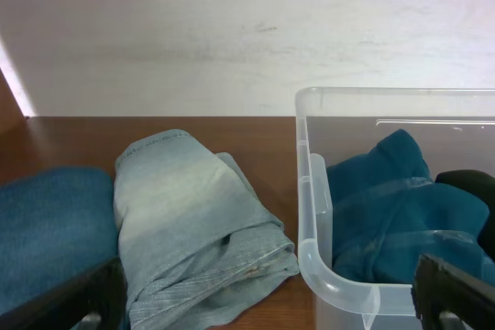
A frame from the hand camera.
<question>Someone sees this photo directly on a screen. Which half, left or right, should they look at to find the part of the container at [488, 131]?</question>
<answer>right</answer>
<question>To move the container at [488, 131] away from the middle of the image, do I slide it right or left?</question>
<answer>right</answer>
